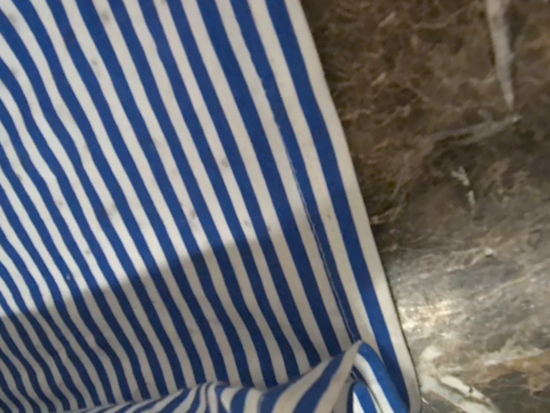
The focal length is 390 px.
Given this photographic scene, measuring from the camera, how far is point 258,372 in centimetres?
13.6

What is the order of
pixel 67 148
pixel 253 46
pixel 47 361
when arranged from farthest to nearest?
pixel 47 361 → pixel 67 148 → pixel 253 46

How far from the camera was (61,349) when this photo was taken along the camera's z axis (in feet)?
0.529

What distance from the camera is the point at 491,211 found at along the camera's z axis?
4.23 inches

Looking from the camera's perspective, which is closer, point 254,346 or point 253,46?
point 253,46

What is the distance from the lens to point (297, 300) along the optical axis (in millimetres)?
125

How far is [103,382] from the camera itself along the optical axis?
0.161 meters

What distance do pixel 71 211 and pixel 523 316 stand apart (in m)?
0.151

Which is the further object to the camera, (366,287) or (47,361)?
(47,361)

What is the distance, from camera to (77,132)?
13.2 cm

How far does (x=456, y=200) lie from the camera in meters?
0.110

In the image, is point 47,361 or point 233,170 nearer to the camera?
point 233,170

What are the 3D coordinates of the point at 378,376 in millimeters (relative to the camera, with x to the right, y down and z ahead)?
(35, 53, 123)

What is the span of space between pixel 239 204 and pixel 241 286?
0.086 feet

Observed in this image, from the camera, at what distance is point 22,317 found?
0.162 m

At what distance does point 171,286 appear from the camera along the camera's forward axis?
138 millimetres

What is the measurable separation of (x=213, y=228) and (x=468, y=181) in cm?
7.7

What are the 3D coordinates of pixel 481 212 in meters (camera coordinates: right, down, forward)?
(0.059, 0.002, 0.108)

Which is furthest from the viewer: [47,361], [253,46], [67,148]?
[47,361]

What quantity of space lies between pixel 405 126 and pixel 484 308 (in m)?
0.058

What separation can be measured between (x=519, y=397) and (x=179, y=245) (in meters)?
0.123

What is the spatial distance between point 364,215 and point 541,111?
52 millimetres

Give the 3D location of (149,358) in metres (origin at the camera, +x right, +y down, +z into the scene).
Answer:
(-0.047, 0.054, 0.150)
